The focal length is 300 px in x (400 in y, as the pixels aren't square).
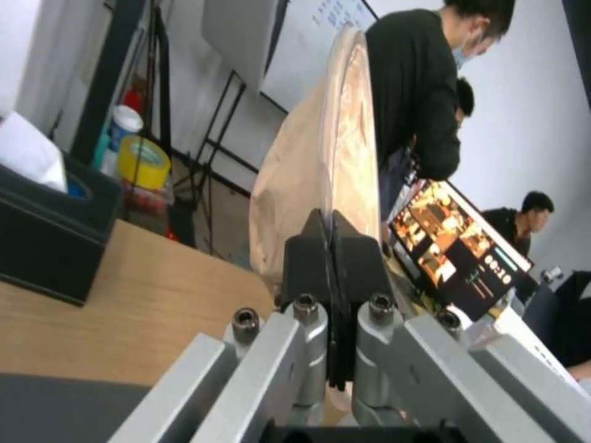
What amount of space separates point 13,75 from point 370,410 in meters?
0.54

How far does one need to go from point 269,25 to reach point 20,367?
122.8cm

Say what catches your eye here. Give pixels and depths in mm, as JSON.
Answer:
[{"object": "bowl", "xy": [321, 154], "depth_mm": 152}, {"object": "tissue box", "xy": [49, 228], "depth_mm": 338}]

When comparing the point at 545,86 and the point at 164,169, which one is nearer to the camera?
the point at 164,169

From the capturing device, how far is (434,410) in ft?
0.24

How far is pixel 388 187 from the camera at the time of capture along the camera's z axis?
1.68 meters

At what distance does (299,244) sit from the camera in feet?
0.43

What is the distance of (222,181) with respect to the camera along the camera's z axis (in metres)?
2.72

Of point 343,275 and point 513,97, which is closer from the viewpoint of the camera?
point 343,275

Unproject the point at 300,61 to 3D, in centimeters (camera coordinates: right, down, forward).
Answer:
(4.0, -91.8, 228.1)

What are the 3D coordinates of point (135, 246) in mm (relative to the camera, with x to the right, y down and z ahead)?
(-283, 33, 526)

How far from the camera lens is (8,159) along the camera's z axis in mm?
344

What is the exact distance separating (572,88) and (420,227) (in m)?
3.16

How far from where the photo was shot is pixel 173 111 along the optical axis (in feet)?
7.94

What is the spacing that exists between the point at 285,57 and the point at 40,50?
1.98 m

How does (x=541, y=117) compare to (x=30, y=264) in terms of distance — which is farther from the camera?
(x=541, y=117)

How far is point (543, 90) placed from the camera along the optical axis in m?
3.15

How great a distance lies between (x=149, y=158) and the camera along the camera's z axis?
0.73 metres
